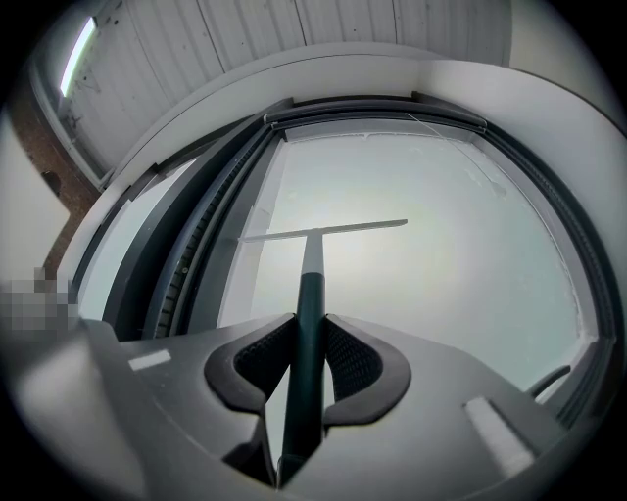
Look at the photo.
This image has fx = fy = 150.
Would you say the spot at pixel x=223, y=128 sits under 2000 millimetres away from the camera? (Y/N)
Y

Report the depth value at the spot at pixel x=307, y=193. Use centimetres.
28 centimetres or so.

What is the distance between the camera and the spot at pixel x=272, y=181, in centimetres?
The depth is 32 centimetres.

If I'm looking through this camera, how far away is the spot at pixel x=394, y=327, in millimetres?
The camera is 138 millimetres from the spot at pixel x=394, y=327.

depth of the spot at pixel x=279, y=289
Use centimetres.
I'd say 18 centimetres.

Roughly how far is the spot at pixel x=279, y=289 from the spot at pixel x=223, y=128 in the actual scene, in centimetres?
approx 138 centimetres

